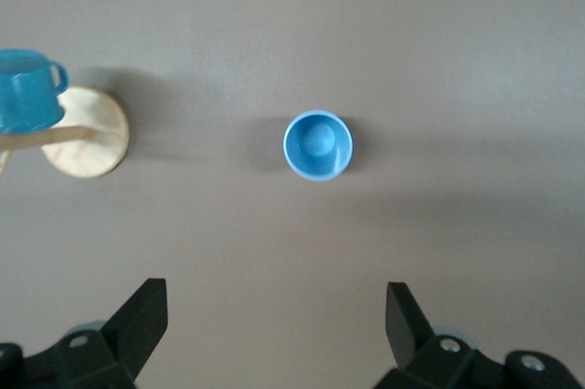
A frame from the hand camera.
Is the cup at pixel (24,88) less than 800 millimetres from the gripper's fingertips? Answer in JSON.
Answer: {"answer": true}
